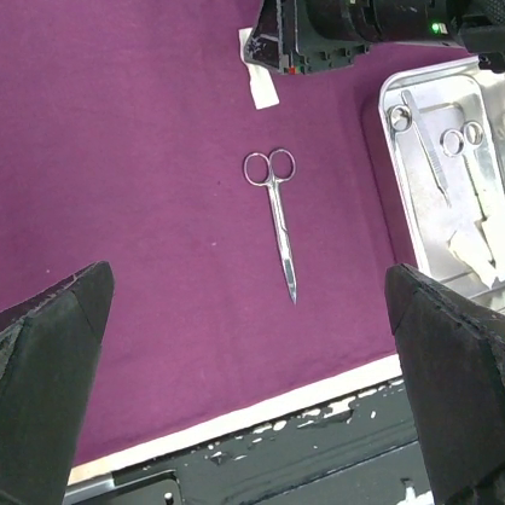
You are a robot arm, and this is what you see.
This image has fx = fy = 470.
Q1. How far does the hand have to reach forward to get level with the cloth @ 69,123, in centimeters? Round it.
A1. Roughly 22 centimeters

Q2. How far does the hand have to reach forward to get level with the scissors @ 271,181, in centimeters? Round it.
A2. Roughly 21 centimeters

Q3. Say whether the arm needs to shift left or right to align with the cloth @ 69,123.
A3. Left

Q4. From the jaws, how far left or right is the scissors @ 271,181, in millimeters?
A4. Right by 19 millimeters

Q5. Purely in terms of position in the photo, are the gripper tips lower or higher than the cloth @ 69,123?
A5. Lower

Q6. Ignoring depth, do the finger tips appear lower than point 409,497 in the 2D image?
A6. No

